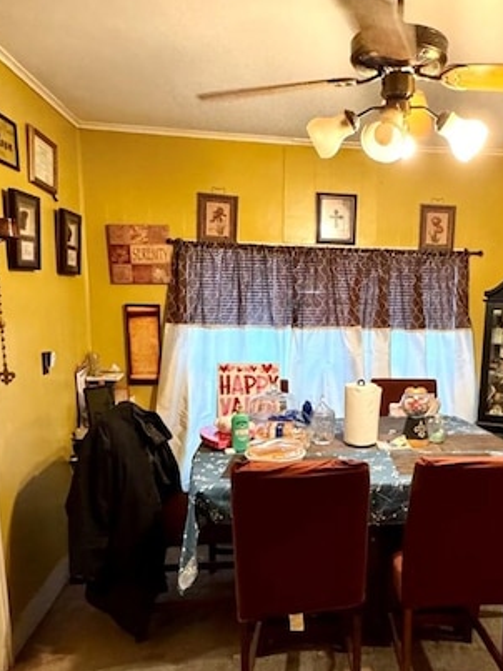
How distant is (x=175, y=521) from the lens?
2.67 metres

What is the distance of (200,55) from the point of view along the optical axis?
259 centimetres

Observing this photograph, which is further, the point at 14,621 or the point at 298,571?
the point at 14,621

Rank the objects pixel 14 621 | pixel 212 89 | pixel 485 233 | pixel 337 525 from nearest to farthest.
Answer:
pixel 337 525, pixel 14 621, pixel 212 89, pixel 485 233

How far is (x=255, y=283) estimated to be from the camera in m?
3.66

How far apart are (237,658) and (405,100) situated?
7.36 feet

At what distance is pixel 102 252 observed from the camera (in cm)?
375

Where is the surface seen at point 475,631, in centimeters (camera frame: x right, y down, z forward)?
(101, 135, 226)

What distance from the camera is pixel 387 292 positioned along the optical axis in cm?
362

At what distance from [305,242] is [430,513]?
228 centimetres

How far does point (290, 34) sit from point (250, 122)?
1.11 metres

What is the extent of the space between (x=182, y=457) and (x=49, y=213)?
1578mm

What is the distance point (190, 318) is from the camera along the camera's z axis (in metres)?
3.67

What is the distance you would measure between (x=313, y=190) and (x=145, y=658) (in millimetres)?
2760

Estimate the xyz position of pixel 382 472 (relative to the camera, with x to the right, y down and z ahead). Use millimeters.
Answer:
(522, 545, 2118)

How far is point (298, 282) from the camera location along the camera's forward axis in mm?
3655

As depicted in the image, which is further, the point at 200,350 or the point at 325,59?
the point at 200,350

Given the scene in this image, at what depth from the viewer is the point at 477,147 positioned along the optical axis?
1.89 m

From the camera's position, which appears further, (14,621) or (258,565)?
(14,621)

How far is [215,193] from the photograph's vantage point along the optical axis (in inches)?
146

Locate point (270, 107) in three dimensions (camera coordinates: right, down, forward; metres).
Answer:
(0.14, -1.12, 3.10)

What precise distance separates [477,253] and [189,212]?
1.85 m

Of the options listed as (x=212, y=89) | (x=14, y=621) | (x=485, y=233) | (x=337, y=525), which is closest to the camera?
(x=337, y=525)
